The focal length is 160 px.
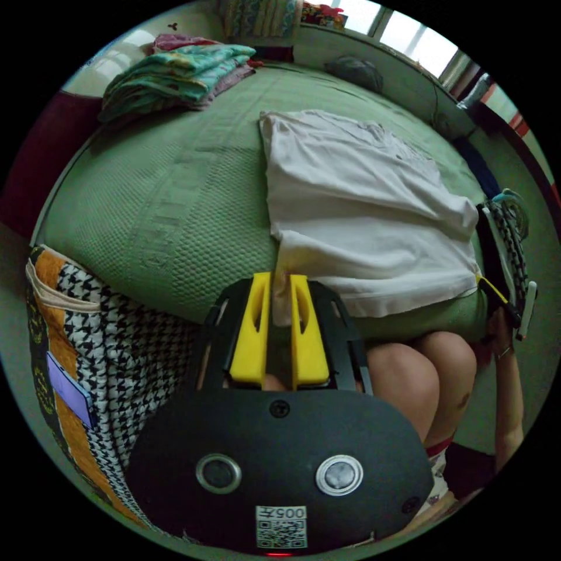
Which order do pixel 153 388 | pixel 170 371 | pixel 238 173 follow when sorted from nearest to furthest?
pixel 238 173, pixel 153 388, pixel 170 371

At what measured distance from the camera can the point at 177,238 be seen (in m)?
0.19

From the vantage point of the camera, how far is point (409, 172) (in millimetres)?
254

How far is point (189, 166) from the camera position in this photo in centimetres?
21.7

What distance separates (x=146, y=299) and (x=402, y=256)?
0.43 metres

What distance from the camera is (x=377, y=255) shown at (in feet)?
0.76

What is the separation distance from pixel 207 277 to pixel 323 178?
0.710ft

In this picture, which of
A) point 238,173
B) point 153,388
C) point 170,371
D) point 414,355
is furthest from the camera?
point 170,371

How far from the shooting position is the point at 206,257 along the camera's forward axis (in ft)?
0.65

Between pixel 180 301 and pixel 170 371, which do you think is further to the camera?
pixel 170 371

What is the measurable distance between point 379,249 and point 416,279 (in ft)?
0.30

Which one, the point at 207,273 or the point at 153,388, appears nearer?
the point at 207,273

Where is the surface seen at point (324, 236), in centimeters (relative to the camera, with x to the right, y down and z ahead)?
(5.9, -7.0, 22.3)

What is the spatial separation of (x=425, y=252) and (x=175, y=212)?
453 millimetres

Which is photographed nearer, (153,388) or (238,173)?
(238,173)

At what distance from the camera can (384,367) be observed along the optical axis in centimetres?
19.8

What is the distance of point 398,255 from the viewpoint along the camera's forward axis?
243 millimetres

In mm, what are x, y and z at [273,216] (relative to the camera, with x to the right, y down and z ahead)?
(-14, -99, 223)

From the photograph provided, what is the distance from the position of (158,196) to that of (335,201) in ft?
0.93

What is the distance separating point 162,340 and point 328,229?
0.46 metres

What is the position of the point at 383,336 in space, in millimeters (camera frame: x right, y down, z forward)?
(176, 89, 248)

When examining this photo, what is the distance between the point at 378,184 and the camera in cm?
23.4

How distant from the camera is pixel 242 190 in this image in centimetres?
22.8
